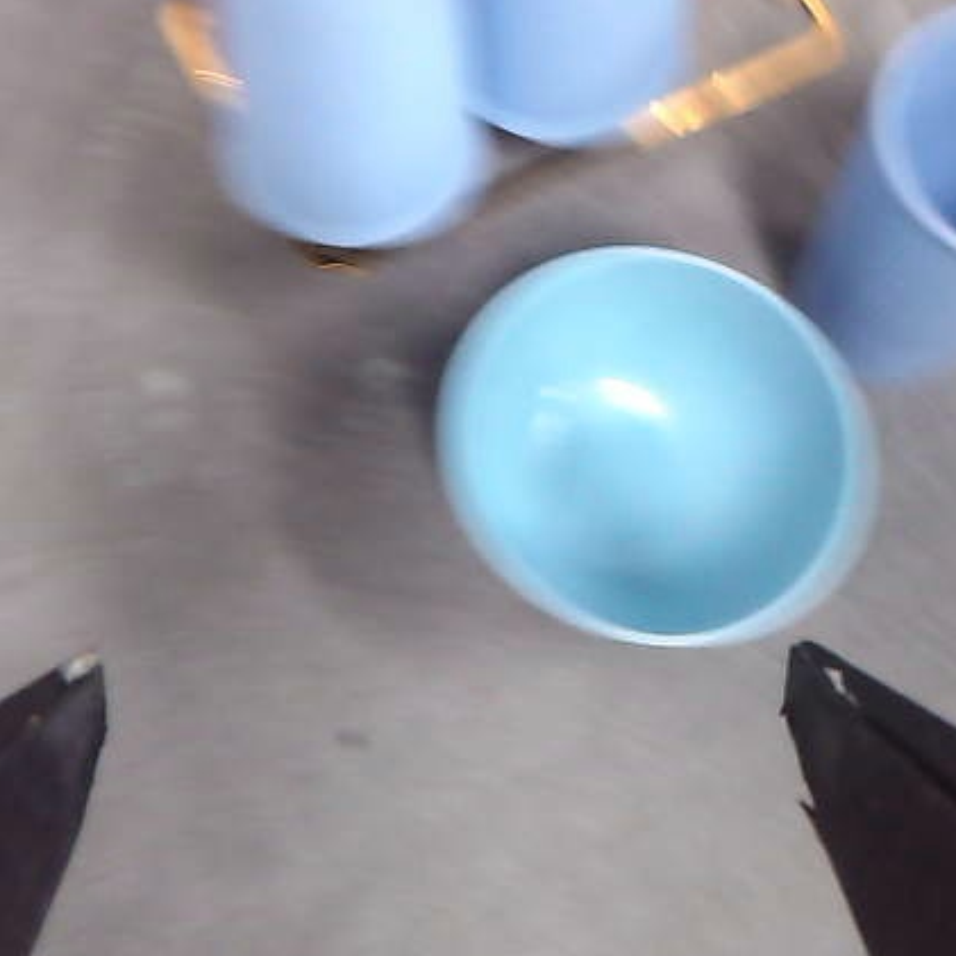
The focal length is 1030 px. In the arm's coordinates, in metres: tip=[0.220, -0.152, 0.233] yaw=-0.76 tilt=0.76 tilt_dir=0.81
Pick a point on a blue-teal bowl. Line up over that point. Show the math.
Blue-teal bowl: pixel (655, 443)
Spot straight below the gripper: (453, 796)
Error right in the picture ≈ 0.069 m
Error up in the picture ≈ 0.111 m
Picture right, in the arm's axes = (cos(yaw), sin(yaw)) = (cos(-0.76), sin(-0.76)) = (0.725, -0.689)
Picture up, in the arm's axes = (-sin(yaw), cos(yaw)) = (0.689, 0.725)
Move = error right × picture right + error up × picture up = 0.069 × (0.725, -0.689) + 0.111 × (0.689, 0.725) = (0.127, 0.033) m
Goal = tip + move = (0.220, -0.152) + (0.127, 0.033) = (0.347, -0.119) m
Length of the move = √(0.127² + 0.033²) = 0.131 m
Lined up to begin with (within 0.02 m)? 0.131 ≥ 0.02, so no
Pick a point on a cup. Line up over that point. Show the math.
Cup: pixel (348, 135)
Spot straight below the gripper: (453, 796)
Error right in the picture ≈ -0.028 m
Error up in the picture ≈ 0.172 m
Picture right, in the arm's axes = (cos(yaw), sin(yaw)) = (cos(-0.76), sin(-0.76)) = (0.725, -0.689)
Picture up, in the arm's axes = (-sin(yaw), cos(yaw)) = (0.689, 0.725)
Move = error right × picture right + error up × picture up = -0.028 × (0.725, -0.689) + 0.172 × (0.689, 0.725) = (0.098, 0.144) m
Goal = tip + move = (0.220, -0.152) + (0.098, 0.144) = (0.318, -0.008) m
Length of the move = √(0.098² + 0.144²) = 0.174 m
Lined up to begin with (within 0.02 m)? 0.174 ≥ 0.02, so no
